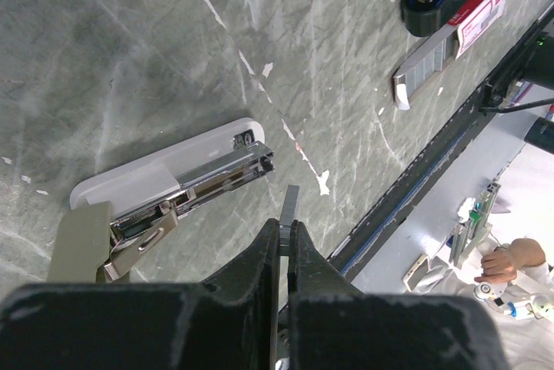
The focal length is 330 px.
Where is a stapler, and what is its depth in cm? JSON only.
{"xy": [131, 202], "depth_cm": 14.7}
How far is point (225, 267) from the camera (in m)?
0.091
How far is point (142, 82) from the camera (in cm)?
14.8
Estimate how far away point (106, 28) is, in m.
0.128
